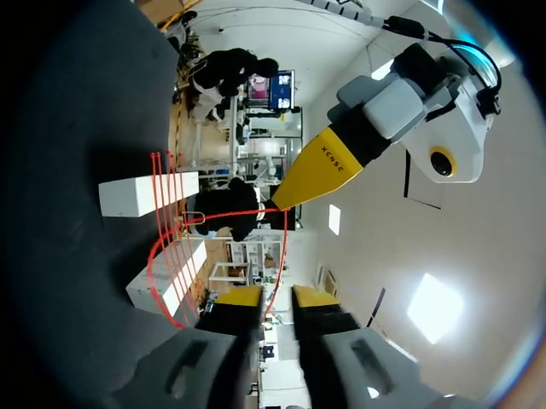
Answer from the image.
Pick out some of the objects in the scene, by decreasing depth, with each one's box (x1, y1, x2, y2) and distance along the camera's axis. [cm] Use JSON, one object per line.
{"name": "white table", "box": [208, 262, 252, 285], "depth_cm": 300.1}
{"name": "computer monitor", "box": [268, 70, 295, 109], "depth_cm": 208.2}
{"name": "computer monitor", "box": [248, 74, 270, 101], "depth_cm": 205.8}
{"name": "white table", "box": [182, 96, 238, 178], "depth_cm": 187.9}
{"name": "white rectangular block", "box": [126, 239, 206, 316], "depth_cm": 35.5}
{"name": "white rectangular block", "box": [99, 172, 199, 217], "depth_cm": 21.2}

